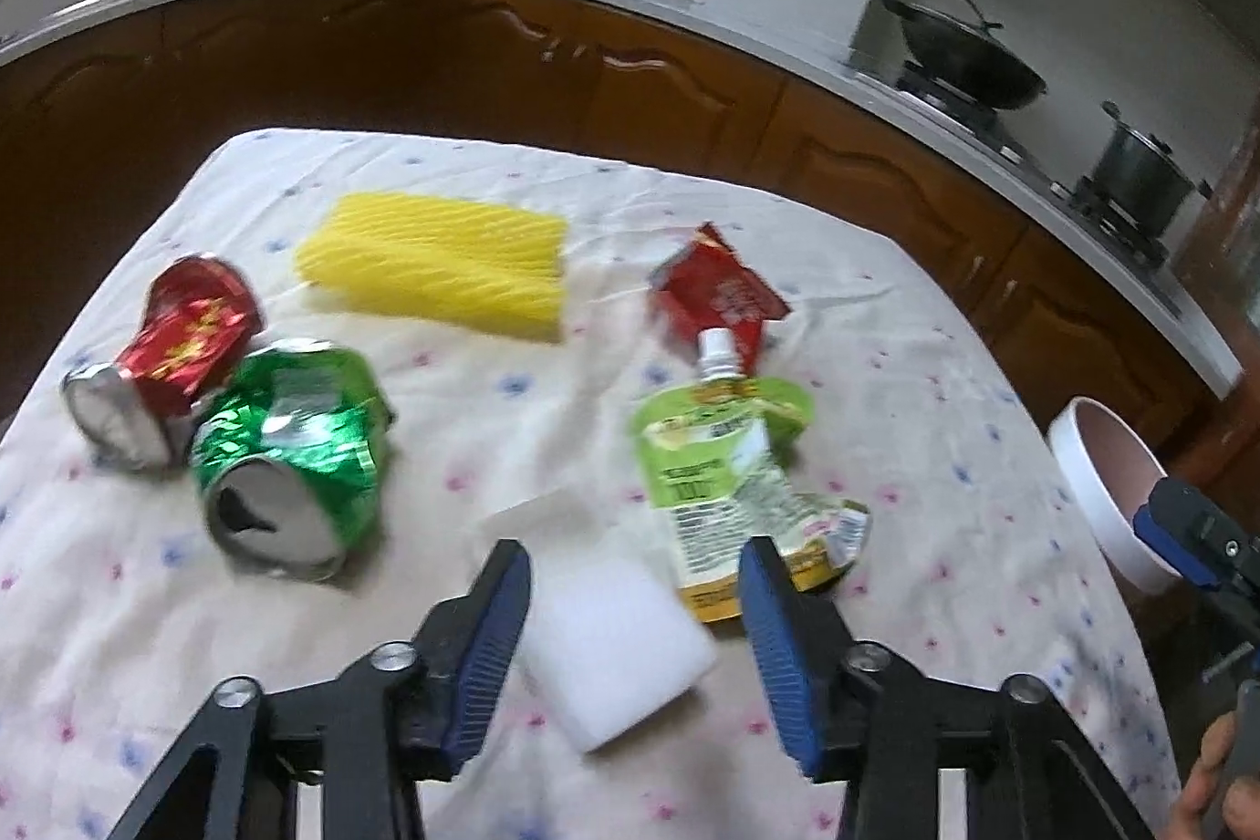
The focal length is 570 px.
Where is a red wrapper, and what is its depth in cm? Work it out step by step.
Position in the image: (699, 288)
Edge pixels: (672, 258), (759, 350)
Apparent span = sqrt((759 - 672)^2 + (350 - 258)^2) = 127 px
Physical span ≈ 6.7 cm
Depth = focal length * physical span / apparent span = 570 * 6.7 / 127 = 30.1 cm
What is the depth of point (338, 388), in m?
0.19
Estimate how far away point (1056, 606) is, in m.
0.25
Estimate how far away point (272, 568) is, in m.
0.16
